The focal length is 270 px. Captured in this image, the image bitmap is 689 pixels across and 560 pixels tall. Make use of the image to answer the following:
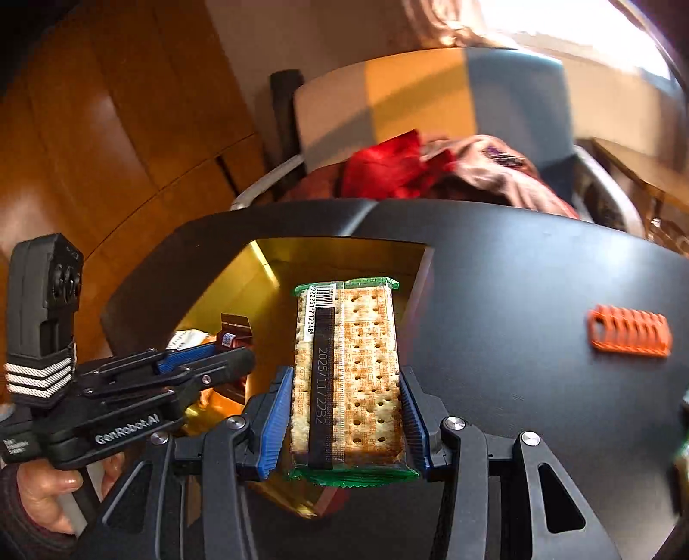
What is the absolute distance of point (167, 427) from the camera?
8.7cm

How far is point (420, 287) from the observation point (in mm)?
227

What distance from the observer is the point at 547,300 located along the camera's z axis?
0.238 meters

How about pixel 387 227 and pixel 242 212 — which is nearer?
pixel 387 227

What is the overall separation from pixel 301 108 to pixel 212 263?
875 millimetres

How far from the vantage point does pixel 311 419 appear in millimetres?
101

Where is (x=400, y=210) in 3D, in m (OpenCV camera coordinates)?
(0.102, -0.163, 0.449)

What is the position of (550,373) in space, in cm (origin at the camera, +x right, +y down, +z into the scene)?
(19.4, 6.7, 18.6)

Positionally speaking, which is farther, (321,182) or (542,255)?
(321,182)

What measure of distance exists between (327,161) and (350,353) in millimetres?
1111

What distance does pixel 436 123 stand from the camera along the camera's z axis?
2.374 ft

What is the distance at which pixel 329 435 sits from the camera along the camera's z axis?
0.097 meters

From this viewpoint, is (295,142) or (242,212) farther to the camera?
(295,142)

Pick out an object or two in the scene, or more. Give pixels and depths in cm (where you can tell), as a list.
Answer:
- chair (388,95): 74.1 cm
- cracker pack (349,371): 11.2 cm
- wooden floor (108,129)
- orange plastic clip (629,336)

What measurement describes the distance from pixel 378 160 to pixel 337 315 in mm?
757

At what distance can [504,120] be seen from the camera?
596 millimetres

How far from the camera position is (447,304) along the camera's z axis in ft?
0.919

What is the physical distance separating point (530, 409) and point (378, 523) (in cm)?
15.8
